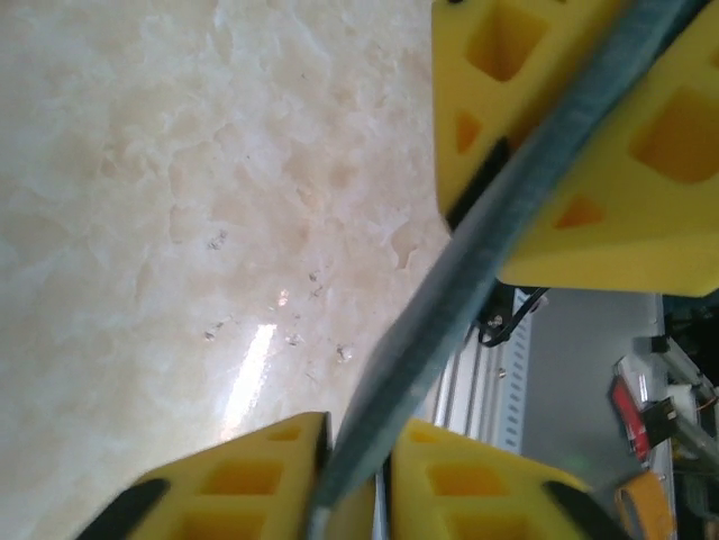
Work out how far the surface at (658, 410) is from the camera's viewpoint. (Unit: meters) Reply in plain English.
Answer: Seen from the camera, the surface at (658, 410) lies at a depth of 0.635 meters.
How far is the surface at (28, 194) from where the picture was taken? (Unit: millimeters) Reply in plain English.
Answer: The depth of the surface at (28, 194) is 202 millimeters.
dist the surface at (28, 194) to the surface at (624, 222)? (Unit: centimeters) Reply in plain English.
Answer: The 3D distance between the surface at (28, 194) and the surface at (624, 222) comes to 23.7 centimeters.
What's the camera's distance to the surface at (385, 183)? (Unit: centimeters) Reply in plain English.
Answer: The surface at (385, 183) appears at a camera distance of 37.0 centimeters.
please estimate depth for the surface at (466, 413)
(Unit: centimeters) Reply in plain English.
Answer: The surface at (466, 413) has a depth from the camera of 38.4 centimeters.
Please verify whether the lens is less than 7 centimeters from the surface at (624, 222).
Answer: yes
